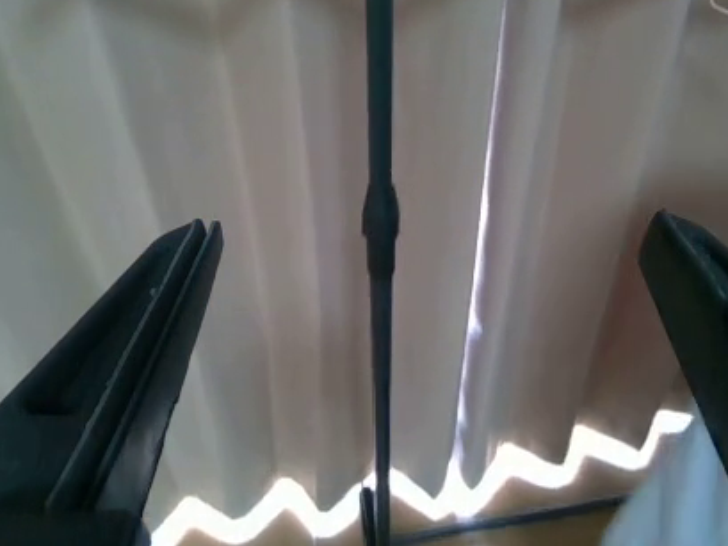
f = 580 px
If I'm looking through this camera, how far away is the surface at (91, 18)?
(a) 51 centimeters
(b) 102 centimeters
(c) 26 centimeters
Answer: a
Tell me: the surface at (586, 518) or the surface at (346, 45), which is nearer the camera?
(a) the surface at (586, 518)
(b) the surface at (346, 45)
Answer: b
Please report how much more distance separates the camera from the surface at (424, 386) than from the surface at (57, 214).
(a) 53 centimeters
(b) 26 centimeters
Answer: b
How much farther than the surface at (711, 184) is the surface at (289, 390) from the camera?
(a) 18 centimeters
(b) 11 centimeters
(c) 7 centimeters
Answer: a
